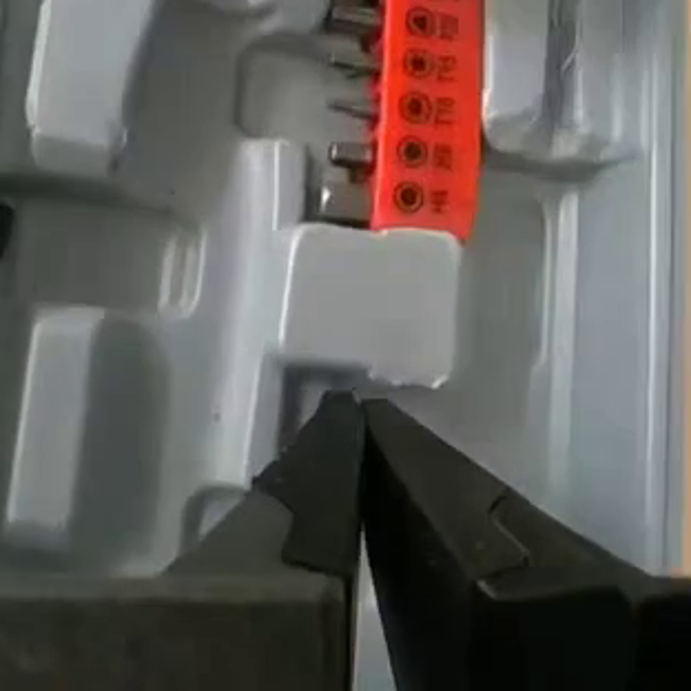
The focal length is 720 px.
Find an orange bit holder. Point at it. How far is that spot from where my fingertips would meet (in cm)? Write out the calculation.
Where the fingertips would meet: pixel (354, 425), depth ≈ 11.0 cm
Orange bit holder: pixel (426, 98), depth ≈ 11.6 cm
Forward = object depth - fingertip depth = 11.6 - 11.0 = 0.6 cm
Right of the fingertips ≈ 1.2 cm
Down from the fingertips ≈ -5.2 cm
Straight-line distance = sqrt(forward^2 + right^2 + down^2) = sqrt(0.6^2 + 1.2^2 + (-5.2)^2) = 5.4 cm
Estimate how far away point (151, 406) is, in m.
0.111
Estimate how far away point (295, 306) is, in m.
0.109
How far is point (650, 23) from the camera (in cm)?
12.4
